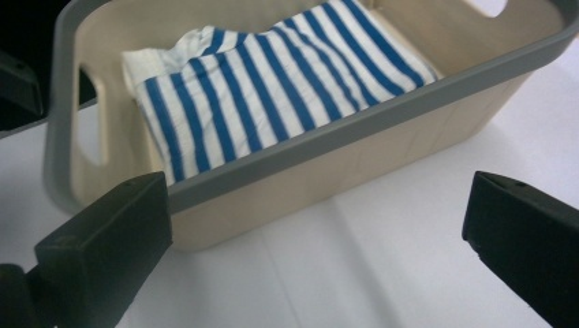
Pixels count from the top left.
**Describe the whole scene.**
A beige plastic bin with a grey rim and handle openings sits on a white surface. Inside it is a blue-and-white striped cloth. Dark gripper fingers are visible at the left and right edges.

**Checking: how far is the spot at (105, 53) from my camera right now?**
224 mm

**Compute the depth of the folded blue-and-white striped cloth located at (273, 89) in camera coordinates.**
217 mm

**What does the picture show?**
A striped cloth lies in a plastic bin on a white surface, with dark gripper fingers at the edges of the view.

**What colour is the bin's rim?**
Grey

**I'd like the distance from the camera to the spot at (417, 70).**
220 mm

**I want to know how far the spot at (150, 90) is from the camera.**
214 mm

